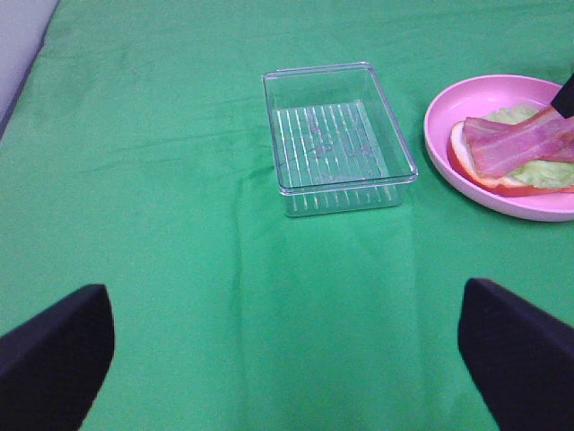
1. Tell me the distance from the camera to the bacon strip at 500,147.
18.1 inches.
2. distance camera the bread slice
17.3 inches.
3. Where does the bacon strip at 500,147 sit, left or right, with respect to the gripper?
Right.
4. Give the horizontal offset in the image from the fingertips to the bread slice.
8.7 inches to the right.
